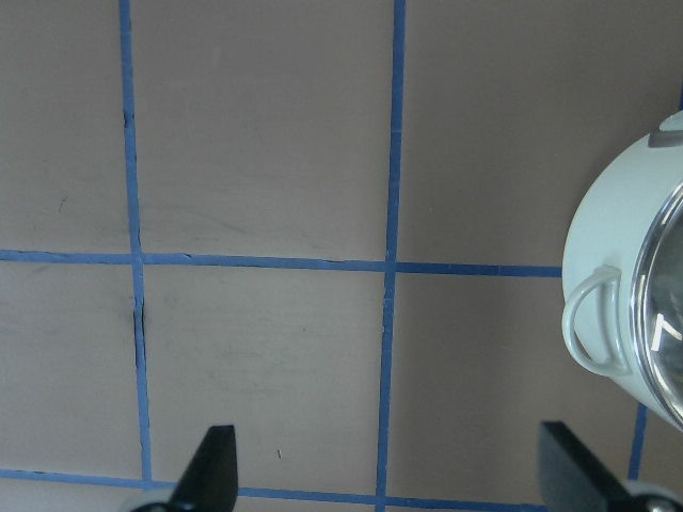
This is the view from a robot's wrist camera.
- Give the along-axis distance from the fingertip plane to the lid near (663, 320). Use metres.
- Close to 0.171 metres.
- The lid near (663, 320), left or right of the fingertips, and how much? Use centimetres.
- Around 20.2 centimetres right.
